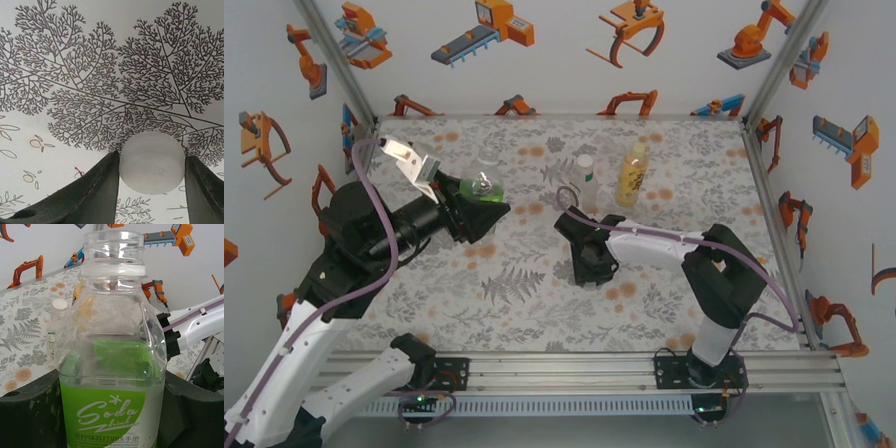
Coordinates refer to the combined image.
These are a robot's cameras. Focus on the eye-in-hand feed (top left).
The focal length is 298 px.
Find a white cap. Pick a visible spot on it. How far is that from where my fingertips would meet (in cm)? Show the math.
Where the fingertips would meet: at (150, 160), depth ≈ 14.9 cm
White cap: at (152, 161), depth ≈ 13.8 cm
Forward = object depth − fingertip depth = 13.8 − 14.9 = -1.1 cm
Right of the fingertips ≈ 0.1 cm
Down from the fingertips ≈ -0.1 cm
Distance = √(forward² + right² + down²) = √((-1.1)² + 0.1² + (-0.1)²) = 1.1 cm
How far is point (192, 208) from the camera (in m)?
0.12
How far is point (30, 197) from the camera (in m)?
0.18
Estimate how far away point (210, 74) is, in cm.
12.4
